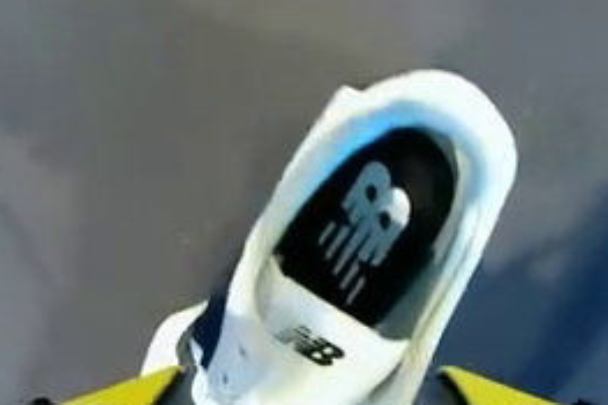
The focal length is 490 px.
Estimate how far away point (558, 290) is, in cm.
25.0
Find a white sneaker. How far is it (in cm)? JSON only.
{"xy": [361, 255], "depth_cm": 20.8}
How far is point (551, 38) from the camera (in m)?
0.24
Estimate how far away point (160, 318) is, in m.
0.25
